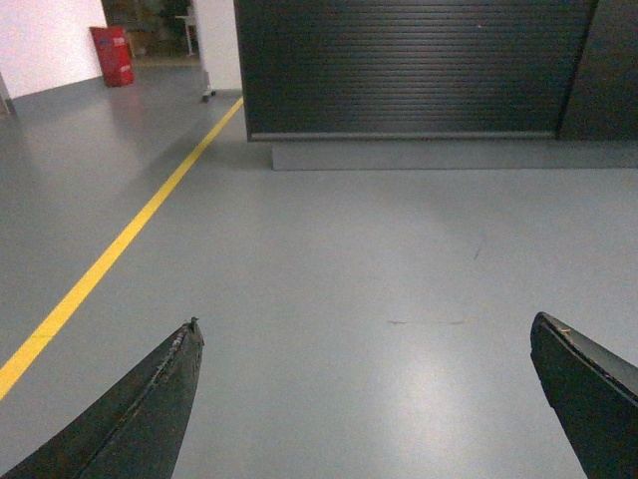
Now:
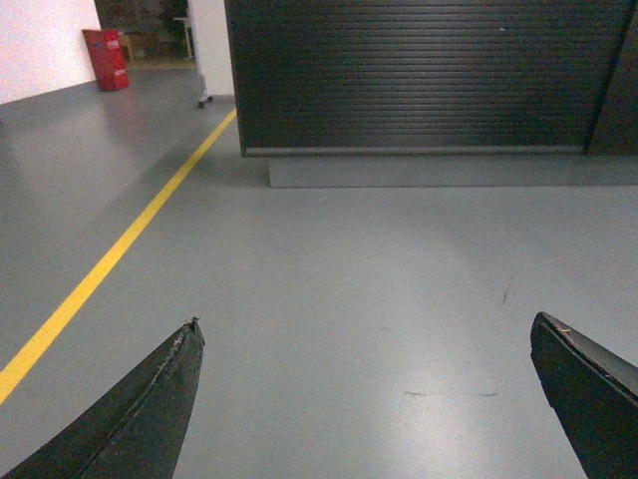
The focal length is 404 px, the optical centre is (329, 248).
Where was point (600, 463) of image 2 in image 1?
on the gripper
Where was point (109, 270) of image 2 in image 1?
[126, 247]
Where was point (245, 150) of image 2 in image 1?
[251, 135]
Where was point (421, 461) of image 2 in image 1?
[406, 398]
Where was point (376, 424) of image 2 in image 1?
[368, 370]
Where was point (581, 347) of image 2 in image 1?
on the gripper
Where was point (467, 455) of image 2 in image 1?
[446, 393]
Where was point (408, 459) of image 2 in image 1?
[395, 396]
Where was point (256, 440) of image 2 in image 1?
[263, 382]
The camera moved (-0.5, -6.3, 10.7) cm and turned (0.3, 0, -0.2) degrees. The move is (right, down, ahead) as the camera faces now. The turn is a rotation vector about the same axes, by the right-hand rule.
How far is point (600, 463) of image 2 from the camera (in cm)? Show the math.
In image 1: it moves with the camera, so can't triangulate
Depth: about 7.8 cm
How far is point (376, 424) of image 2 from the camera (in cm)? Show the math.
In image 1: (368, 370)
Lens distortion: small
Without the rotation = (368, 370) rotated by (-0.3, 0, 0.2) degrees = (368, 372)
Shift in y = 372 - 424 = -52 px
Pixels from centre = 372 - 248 = 124 px
Depth = (focal length * move down - pixels from centre * move ahead) / shift = (404 * (-6.3) - 124 * 10.7) / (-52) = (-2545.2 - 1326.8) / (-52) = -3872 / (-52) = 74.5 cm
